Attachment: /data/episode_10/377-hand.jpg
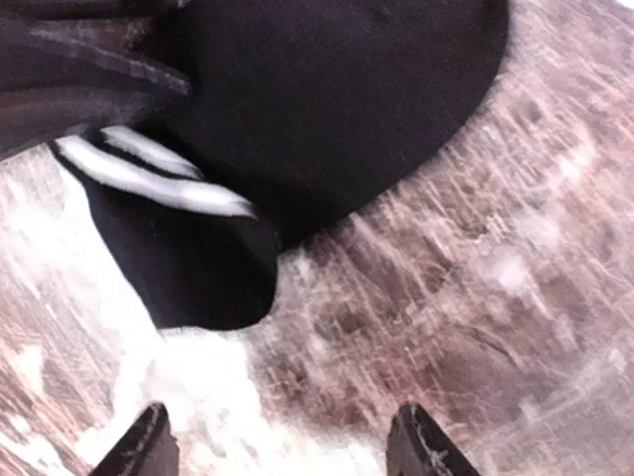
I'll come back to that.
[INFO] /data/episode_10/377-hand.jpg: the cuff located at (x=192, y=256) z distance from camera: 12.0 cm
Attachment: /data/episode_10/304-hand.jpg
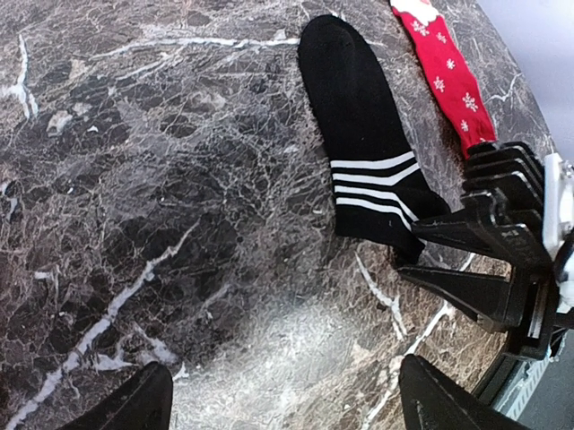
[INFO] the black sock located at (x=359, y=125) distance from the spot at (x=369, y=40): 9.5 cm
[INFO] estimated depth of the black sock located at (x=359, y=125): 20.0 cm
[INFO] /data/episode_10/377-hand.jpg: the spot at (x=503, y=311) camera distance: 11.2 cm
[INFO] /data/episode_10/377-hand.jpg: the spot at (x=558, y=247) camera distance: 10.8 cm
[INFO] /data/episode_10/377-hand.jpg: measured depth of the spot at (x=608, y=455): 11.0 cm
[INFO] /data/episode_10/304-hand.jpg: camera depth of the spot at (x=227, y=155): 16.7 cm
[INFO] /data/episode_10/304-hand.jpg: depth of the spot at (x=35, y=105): 13.0 cm
